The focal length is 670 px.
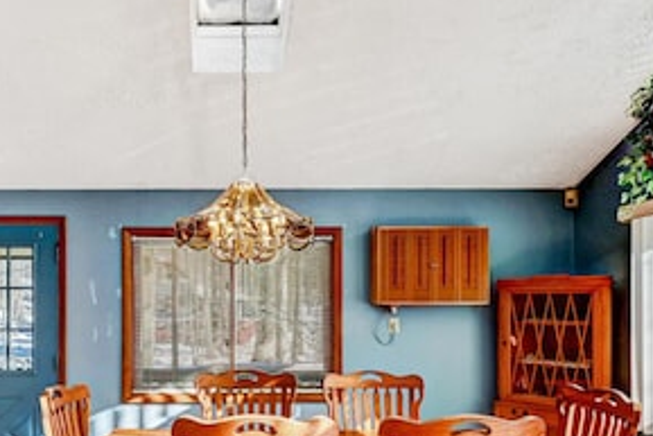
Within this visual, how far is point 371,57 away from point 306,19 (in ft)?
1.50

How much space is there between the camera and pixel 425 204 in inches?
192

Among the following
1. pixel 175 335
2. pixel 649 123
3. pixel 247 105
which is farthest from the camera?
pixel 175 335

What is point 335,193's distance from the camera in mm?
4770

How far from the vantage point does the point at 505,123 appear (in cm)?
424

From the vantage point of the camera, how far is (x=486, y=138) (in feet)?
14.4

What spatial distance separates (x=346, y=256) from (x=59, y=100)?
217 cm

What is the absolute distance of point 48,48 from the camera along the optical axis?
3233 mm

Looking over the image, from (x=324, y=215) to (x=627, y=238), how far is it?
1856mm

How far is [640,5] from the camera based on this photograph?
11.5 ft

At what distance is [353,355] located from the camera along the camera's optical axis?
15.3ft

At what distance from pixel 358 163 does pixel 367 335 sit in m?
1.18

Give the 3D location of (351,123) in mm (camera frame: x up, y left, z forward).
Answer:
(534, -112, 4087)

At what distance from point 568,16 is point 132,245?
2842 mm

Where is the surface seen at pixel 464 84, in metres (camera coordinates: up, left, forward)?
(0.69, -0.70, 3.89)

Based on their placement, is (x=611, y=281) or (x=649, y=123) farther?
(x=611, y=281)

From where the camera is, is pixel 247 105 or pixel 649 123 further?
pixel 247 105

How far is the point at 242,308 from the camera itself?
465 centimetres

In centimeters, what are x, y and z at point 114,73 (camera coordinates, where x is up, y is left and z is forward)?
(75, 112, 346)

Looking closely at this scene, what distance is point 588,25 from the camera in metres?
3.59

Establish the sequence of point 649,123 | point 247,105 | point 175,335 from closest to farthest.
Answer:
point 649,123 → point 247,105 → point 175,335

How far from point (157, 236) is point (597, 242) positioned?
9.58 feet

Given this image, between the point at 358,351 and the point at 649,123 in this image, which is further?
the point at 358,351
